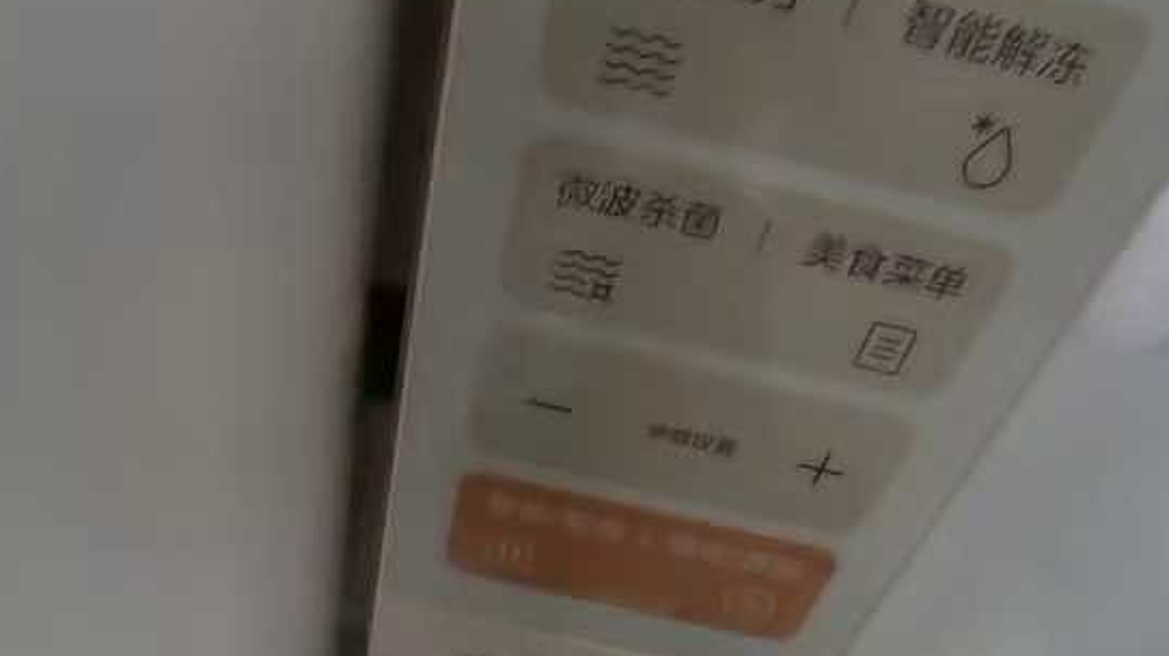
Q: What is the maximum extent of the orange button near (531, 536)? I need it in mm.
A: roughly 58mm
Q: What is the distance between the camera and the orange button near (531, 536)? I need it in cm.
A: roughly 13.1cm
